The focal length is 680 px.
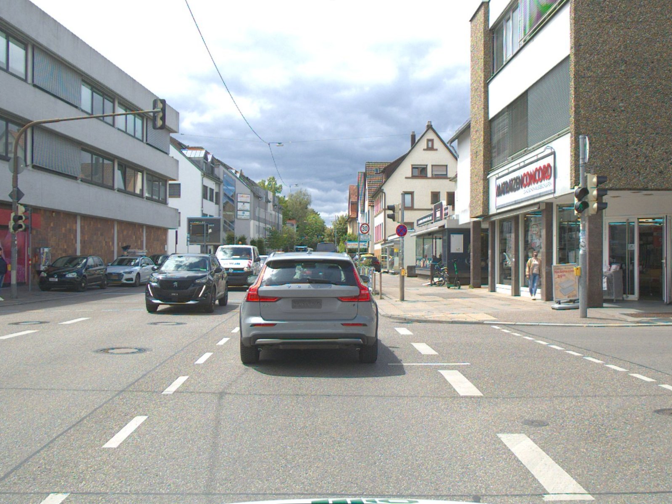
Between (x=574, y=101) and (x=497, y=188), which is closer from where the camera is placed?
(x=574, y=101)

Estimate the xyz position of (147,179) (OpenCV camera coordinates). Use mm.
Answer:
(-13206, -4849, 47328)

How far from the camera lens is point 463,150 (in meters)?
43.7

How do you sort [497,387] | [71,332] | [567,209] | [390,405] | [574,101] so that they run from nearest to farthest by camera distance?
1. [390,405]
2. [497,387]
3. [71,332]
4. [574,101]
5. [567,209]

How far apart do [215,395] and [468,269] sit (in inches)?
1099

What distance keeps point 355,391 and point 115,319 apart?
33.3ft

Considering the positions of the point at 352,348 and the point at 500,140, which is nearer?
the point at 352,348

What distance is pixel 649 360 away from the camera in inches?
365

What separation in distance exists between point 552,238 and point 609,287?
2522mm

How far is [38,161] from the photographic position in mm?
31895

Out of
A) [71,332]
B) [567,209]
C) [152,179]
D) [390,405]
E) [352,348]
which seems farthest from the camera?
[152,179]

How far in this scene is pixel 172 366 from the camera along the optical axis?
8.87 metres

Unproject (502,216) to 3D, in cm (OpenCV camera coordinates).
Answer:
(611, -123, 2494)

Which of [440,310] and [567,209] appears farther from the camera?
[567,209]

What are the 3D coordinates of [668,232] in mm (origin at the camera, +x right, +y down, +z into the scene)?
(8619, -470, 17678)

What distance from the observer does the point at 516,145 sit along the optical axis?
76.1 ft

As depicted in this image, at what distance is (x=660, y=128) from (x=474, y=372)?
11423mm

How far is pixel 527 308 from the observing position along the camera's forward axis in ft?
59.4

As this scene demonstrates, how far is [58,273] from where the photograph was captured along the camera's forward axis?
27686mm

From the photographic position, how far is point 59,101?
3296cm

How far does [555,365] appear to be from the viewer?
882 centimetres

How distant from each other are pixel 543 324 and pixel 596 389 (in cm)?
735

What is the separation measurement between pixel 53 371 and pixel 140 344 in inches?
103
